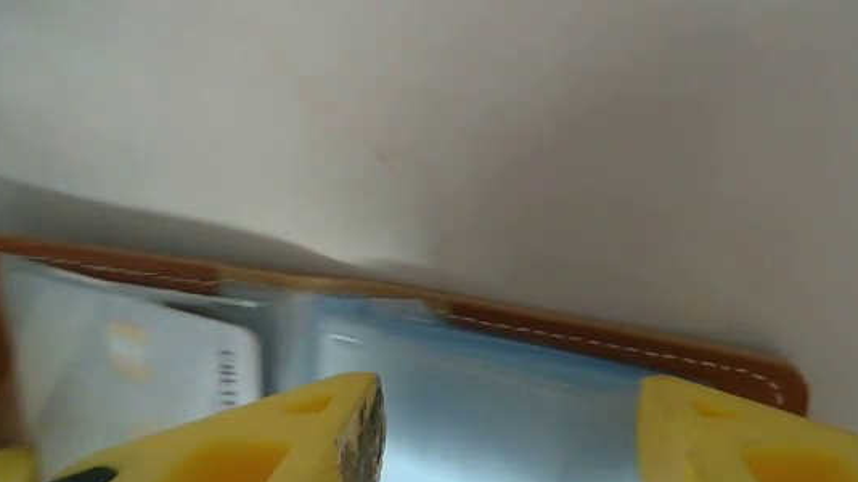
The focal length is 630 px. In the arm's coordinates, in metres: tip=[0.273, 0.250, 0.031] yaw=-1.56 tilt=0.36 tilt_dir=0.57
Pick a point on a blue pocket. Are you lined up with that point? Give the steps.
Blue pocket: pixel (505, 418)
Spot straight below the gripper: (524, 369)
Gap right in the picture ≈ -0.003 m
Gap up in the picture ≈ -0.009 m
Picture right, in the arm's axes = (cos(yaw), sin(yaw)) = (cos(-1.56), sin(-1.56)) = (0.011, -1.000)
Picture up, in the arm's axes = (-sin(yaw), cos(yaw)) = (1.000, 0.011)
Move = gap right × picture right + gap up × picture up = -0.003 × (0.011, -1.000) + (-0.009) × (1.000, 0.011) = (-0.009, 0.003) m
Goal = tip + move = (0.273, 0.250) + (-0.009, 0.003) = (0.264, 0.253) m
Length of the move = √((-0.009)² + 0.003²) = 0.009 m
Lined up (within 0.02 m)? 0.009 < 0.02, so yes
